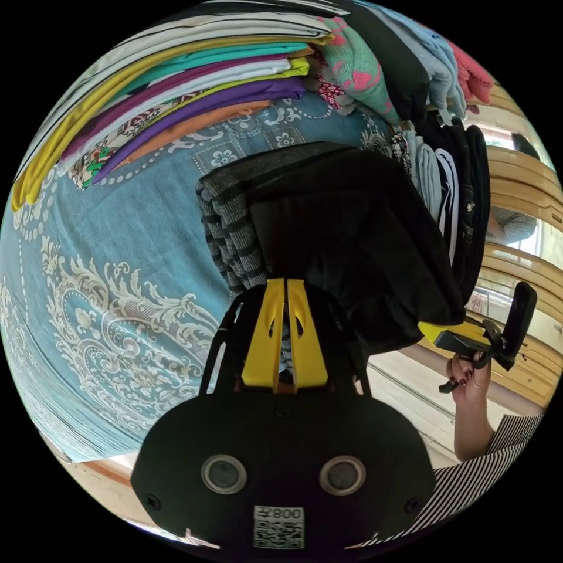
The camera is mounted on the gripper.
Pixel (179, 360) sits 13.3 in from the camera.
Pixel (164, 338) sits 12.2 in from the camera.
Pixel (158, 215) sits 9.5 in from the camera.
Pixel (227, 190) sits 6.5 in from the camera.
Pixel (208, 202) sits 7.2 in from the camera.
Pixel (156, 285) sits 11.0 in from the camera.
